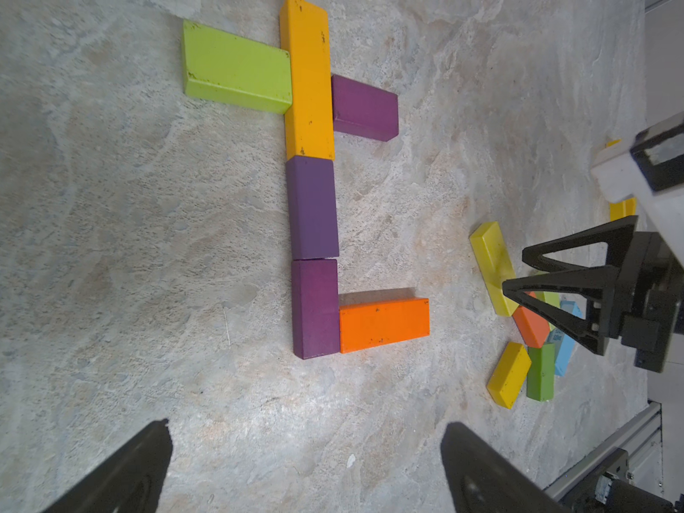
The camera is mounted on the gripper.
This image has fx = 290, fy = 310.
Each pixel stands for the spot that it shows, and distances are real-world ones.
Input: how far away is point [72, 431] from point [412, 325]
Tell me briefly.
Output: About 21 cm, straight-line.
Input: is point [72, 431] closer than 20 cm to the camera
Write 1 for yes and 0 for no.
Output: 1
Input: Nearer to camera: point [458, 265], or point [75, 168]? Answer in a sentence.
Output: That would be point [75, 168].
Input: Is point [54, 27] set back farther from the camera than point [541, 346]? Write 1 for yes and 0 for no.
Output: 0
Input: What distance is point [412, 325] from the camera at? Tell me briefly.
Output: 23 cm, roughly.
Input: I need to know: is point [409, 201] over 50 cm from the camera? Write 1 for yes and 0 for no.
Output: 0
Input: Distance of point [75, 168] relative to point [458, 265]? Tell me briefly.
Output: 29 cm or so.
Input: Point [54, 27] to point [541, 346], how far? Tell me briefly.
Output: Approximately 46 cm.
